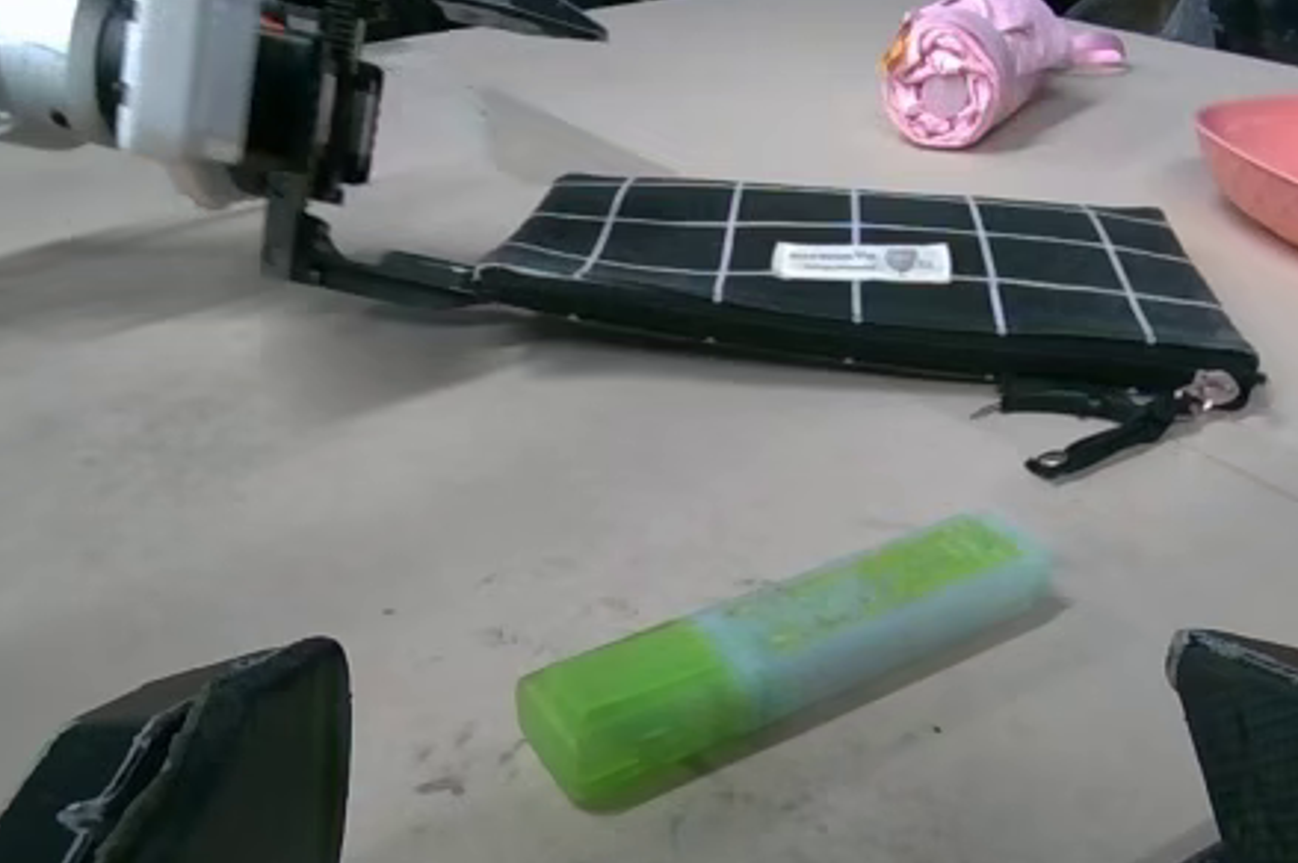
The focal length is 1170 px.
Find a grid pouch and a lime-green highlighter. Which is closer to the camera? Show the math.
Grid pouch: pixel (1074, 305), depth: about 33.2 cm
Lime-green highlighter: pixel (634, 713), depth: about 20.6 cm
Compare the depths: 20.6 < 33.2
Closer to the camera: lime-green highlighter
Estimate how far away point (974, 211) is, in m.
0.395
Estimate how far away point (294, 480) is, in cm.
29.6
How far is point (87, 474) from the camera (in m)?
0.302
